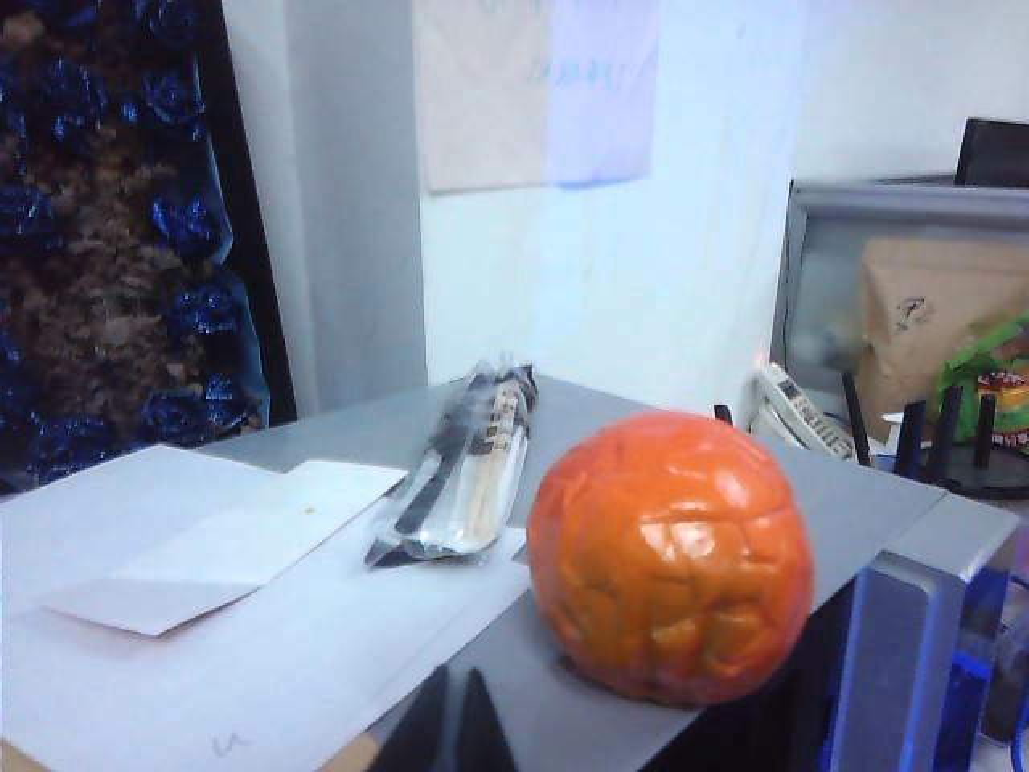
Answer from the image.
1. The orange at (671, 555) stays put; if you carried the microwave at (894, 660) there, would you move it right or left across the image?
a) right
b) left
b) left
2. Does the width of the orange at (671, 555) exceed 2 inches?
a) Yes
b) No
a) Yes
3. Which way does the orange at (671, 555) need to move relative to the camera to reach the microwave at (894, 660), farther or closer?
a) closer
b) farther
b) farther
